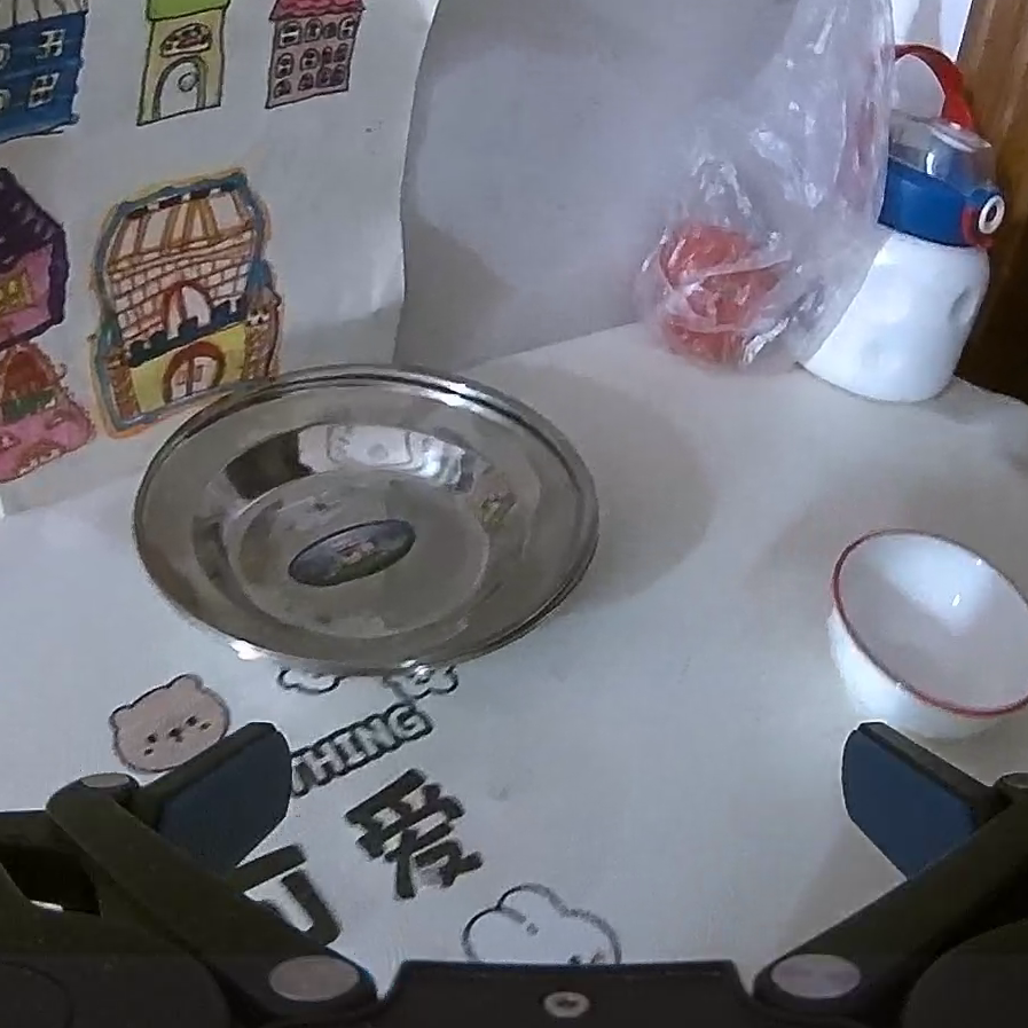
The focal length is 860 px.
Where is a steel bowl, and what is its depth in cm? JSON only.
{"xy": [343, 518], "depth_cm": 31.4}
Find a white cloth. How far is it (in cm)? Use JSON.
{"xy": [636, 762], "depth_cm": 26.3}
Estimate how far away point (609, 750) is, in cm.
26.5
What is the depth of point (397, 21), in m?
0.287
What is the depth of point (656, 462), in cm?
38.4
